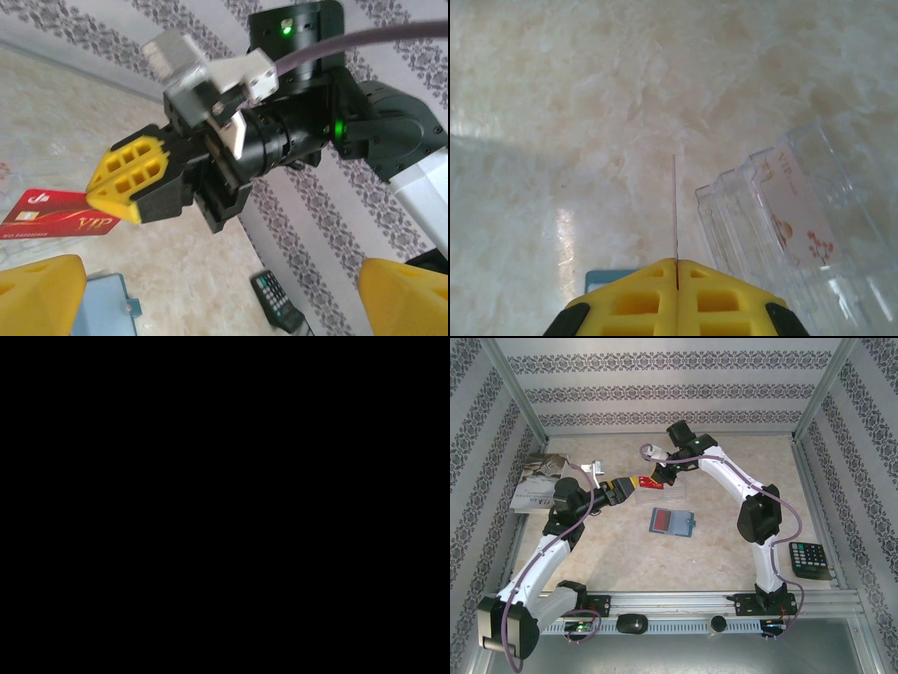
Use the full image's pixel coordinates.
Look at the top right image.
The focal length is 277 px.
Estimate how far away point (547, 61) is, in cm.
37.7
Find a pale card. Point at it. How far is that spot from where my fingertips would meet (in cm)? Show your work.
Where the fingertips would meet: pixel (676, 274), depth: about 9.3 cm
Pale card: pixel (800, 214), depth: about 19.2 cm
Ahead = object depth - fingertip depth = 19.2 - 9.3 = 9.9 cm
Right of the fingertips: about 8.8 cm
Down from the fingertips: about -0.5 cm
Straight-line distance = sqrt(ahead^2 + right^2 + down^2) = sqrt(9.9^2 + 8.8^2 + (-0.5)^2) = 13.3 cm
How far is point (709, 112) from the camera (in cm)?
31.6
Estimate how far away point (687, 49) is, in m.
0.350
